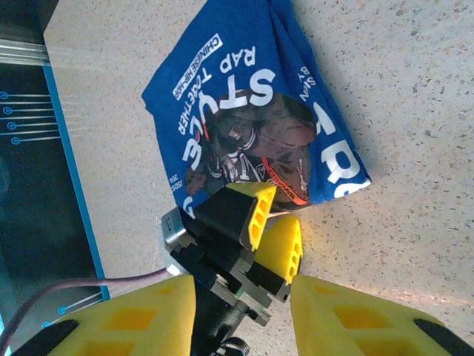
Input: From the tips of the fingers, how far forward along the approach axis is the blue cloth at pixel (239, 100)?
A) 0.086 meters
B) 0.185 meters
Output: B)
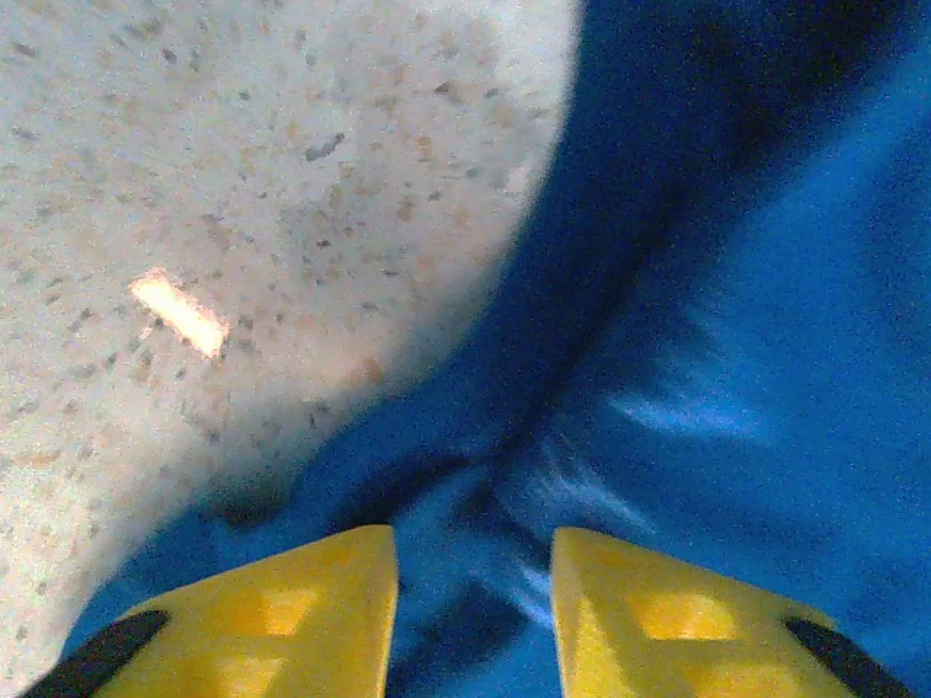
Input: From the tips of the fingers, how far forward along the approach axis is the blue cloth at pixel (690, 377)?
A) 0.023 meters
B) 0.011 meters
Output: A)
